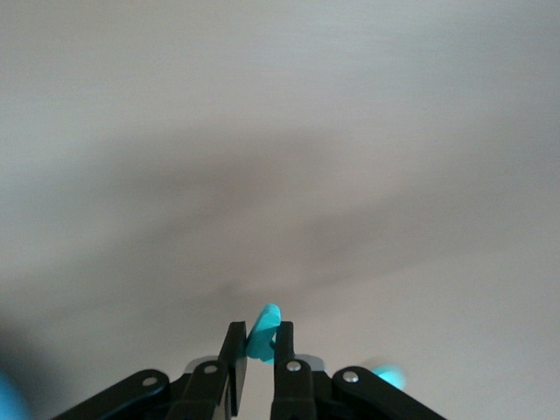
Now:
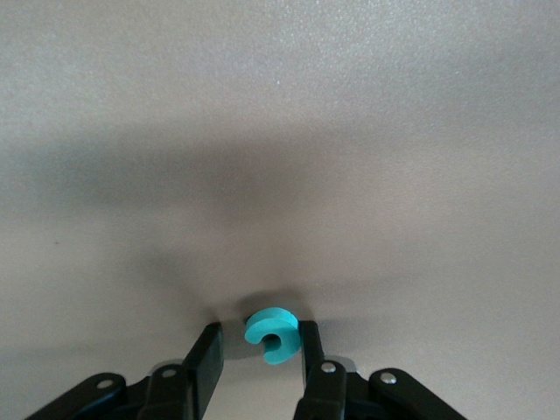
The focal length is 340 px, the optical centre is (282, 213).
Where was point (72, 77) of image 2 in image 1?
[263, 261]
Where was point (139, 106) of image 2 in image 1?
[300, 270]
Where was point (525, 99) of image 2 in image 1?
[517, 233]
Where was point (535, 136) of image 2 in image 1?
[525, 250]
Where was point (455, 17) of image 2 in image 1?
[472, 200]
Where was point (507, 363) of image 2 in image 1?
[530, 379]
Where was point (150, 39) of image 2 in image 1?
[307, 237]
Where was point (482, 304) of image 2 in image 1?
[508, 345]
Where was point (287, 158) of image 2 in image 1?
[384, 284]
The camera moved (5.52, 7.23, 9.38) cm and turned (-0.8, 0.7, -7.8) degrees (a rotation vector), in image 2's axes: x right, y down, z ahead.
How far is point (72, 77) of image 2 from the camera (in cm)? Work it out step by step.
Same point in image 1: (263, 261)
Lens distortion: small
Corrected for the turn = (263, 261) rotated by (0.8, -0.7, 7.8) degrees = (253, 253)
Shift in x = 253 - 72 = 181 px
Pixels from centre = 253 - 282 = -29 px
Depth = (focal length · move right - pixels from centre · move ahead) / shift = (340 · 5.52 - (-29) · 9.38) / 181 = (1876.8 - (-272.02)) / 181 = 2148.82 / 181 = 11.9 cm
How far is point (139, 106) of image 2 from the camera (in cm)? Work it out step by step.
Same point in image 1: (300, 270)
Lens distortion: small
Corrected for the turn = (300, 270) rotated by (0.8, -0.7, 7.8) degrees = (288, 267)
Shift in y = 267 - 106 = 161 px
Pixels from centre = 267 - 213 = 54 px
Depth = (focal length · move down - pixels from centre · move ahead) / shift = (340 · 7.23 - 54 · 9.38) / 161 = (2458.2 - 506.52) / 161 = 1951.68 / 161 = 12.1 cm
